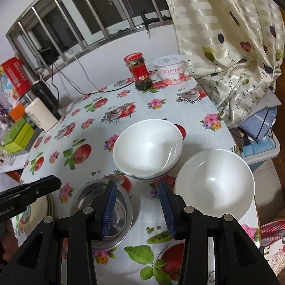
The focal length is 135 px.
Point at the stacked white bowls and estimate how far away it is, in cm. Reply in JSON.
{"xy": [148, 149], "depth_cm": 24.0}
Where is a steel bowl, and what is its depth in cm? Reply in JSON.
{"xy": [121, 219], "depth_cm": 20.6}
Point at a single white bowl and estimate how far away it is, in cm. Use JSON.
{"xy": [213, 181], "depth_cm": 17.9}
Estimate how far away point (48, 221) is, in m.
0.060
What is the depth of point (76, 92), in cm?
73.3
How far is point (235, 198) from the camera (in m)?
0.146
